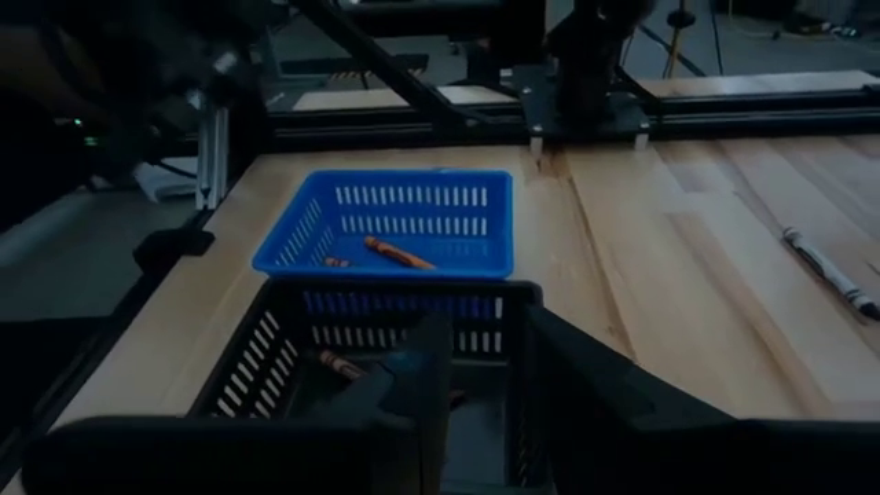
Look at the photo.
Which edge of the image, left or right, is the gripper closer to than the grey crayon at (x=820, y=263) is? left
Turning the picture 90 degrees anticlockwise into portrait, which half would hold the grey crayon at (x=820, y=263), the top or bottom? top
